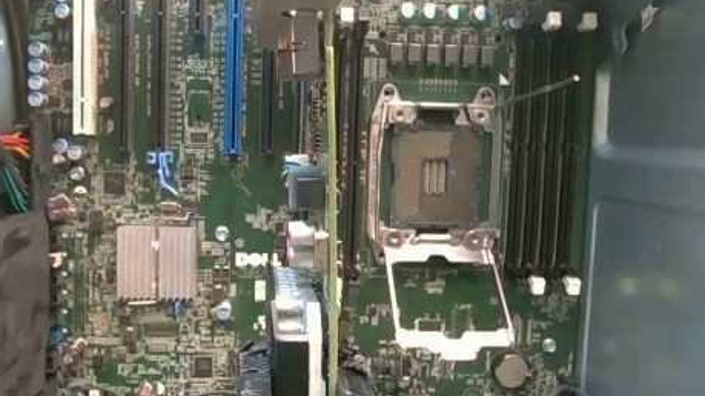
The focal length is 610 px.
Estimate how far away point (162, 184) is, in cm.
34.3
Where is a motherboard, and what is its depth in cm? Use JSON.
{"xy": [189, 155], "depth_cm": 34.4}
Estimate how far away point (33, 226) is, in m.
0.303
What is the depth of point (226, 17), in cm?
33.4
